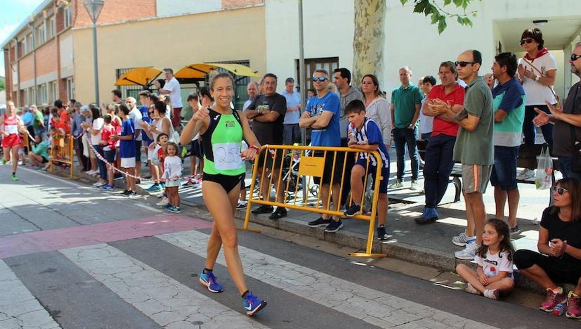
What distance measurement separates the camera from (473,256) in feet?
19.4

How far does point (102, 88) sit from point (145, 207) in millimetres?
17695

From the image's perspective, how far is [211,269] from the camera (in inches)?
214

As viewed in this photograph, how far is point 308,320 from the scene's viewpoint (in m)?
4.68

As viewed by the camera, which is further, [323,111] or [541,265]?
[323,111]

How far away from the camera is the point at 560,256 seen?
495 cm

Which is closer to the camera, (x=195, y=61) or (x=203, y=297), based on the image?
(x=203, y=297)

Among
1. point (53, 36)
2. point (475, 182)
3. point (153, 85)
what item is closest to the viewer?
point (475, 182)

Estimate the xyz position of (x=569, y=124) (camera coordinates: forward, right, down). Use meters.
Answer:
(5.54, 2.67, -0.39)

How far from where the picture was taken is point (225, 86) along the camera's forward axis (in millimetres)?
5161

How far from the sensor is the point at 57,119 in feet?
55.5

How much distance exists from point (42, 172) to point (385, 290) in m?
13.4

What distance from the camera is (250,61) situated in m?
21.5

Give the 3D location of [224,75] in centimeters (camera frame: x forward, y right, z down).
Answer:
(522, -60, -80)

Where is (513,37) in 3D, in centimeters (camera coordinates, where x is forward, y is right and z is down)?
(2151, 828, -471)

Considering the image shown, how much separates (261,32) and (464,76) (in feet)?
51.8

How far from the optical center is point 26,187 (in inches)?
511

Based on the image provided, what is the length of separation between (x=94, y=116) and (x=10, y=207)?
13.4 feet

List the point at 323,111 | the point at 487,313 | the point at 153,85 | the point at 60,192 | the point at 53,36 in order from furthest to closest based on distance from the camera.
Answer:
the point at 53,36 > the point at 153,85 > the point at 60,192 > the point at 323,111 > the point at 487,313

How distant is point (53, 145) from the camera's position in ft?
54.5

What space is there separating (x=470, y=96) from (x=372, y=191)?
2.43 m

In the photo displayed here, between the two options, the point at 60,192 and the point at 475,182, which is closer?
the point at 475,182

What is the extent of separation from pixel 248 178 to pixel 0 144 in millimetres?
15288
